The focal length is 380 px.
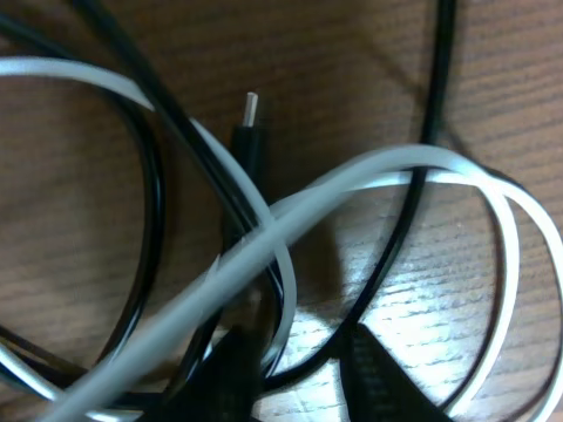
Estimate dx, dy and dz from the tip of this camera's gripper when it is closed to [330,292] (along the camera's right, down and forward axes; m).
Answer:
(0.009, -0.012, 0.008)

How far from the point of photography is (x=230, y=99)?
8.8 cm

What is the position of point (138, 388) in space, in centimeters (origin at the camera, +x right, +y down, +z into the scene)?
(-4.1, 5.1, 11.0)

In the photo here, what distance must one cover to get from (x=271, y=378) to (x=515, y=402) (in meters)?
0.078

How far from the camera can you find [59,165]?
9.2cm

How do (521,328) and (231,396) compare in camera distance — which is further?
(521,328)

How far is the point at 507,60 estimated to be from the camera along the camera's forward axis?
3.38 inches

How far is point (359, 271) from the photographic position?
0.332 ft

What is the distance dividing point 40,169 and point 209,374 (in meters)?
0.064

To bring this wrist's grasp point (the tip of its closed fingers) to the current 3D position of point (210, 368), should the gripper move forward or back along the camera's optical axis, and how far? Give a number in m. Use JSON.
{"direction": "back", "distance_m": 0.025}

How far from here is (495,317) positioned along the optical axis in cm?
10.6

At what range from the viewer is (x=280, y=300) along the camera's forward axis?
10.1 centimetres

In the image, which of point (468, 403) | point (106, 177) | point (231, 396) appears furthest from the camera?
point (468, 403)

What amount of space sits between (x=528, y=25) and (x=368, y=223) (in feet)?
0.192

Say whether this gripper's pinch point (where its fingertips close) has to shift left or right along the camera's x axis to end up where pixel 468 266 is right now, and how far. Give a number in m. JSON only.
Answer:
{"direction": "right", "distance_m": 0.047}

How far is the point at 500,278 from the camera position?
0.337 ft

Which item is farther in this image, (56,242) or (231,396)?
(56,242)

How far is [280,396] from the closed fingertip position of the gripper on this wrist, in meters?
0.028

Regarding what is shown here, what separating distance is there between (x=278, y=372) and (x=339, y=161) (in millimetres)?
64

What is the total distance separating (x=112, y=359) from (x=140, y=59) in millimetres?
79

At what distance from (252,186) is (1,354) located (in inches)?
3.24

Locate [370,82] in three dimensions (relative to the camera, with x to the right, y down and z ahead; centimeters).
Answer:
(2.1, -3.0, 8.7)

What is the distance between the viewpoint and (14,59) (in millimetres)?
85

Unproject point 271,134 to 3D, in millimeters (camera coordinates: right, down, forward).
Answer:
(-2, -18, 91)

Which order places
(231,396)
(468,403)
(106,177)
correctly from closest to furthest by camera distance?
(231,396) → (106,177) → (468,403)

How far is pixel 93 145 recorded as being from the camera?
0.091m
